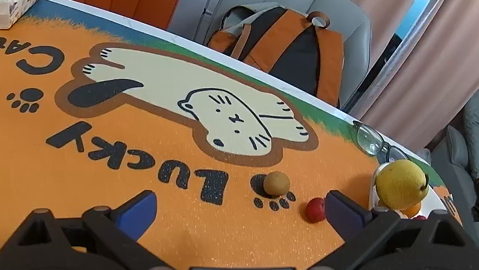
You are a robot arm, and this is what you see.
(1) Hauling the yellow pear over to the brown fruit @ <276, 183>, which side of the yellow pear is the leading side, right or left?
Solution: left
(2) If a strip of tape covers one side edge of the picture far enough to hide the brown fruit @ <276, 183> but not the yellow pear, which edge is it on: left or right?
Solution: left
